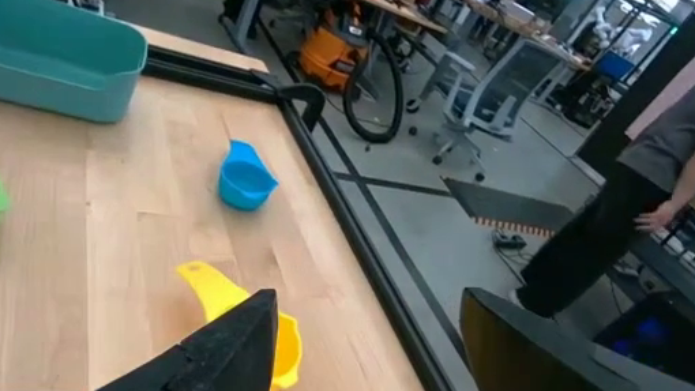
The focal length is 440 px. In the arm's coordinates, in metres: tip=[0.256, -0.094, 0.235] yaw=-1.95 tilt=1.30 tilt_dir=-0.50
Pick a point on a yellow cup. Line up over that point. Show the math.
Yellow cup: at (286, 352)
Where the gripper would land: below the picture
Gap right in the picture ≈ 0.045 m
Gap up in the picture ≈ 0.140 m
Picture right, in the arm's axes = (cos(yaw), sin(yaw)) = (cos(-1.95), sin(-1.95)) = (-0.370, -0.929)
Picture up, in the arm's axes = (-sin(yaw), cos(yaw)) = (0.929, -0.370)
Move = gap right × picture right + gap up × picture up = 0.045 × (-0.370, -0.929) + 0.140 × (0.929, -0.370) = (0.113, -0.094) m
Target = tip + move = (0.256, -0.094) + (0.113, -0.094) = (0.369, -0.188) m
Distance to move = √(0.113² + (-0.094)²) = 0.147 m
Lined up before the move (within 0.02 m)? 0.147 ≥ 0.02, so no
